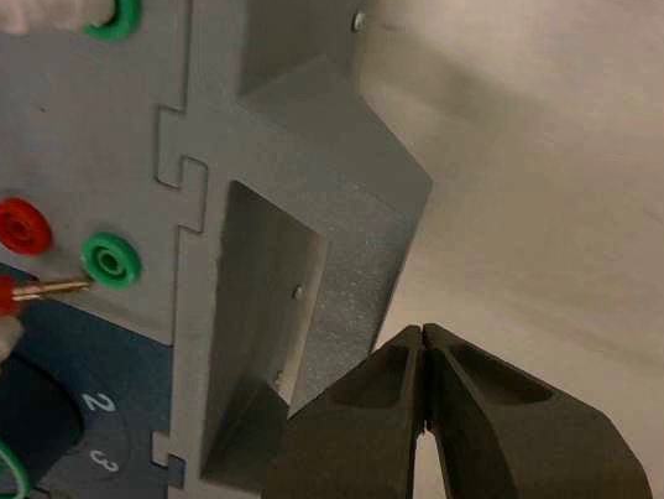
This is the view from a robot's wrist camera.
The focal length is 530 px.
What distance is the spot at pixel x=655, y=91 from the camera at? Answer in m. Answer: 0.145 m
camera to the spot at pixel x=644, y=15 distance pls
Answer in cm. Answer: 13.8 cm
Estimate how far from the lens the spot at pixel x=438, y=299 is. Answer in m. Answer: 0.207 m
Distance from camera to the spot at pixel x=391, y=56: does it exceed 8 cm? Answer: yes
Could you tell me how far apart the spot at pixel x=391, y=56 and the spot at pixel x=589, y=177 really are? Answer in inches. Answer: 3.0 in
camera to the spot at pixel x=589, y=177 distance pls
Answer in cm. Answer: 16.4 cm
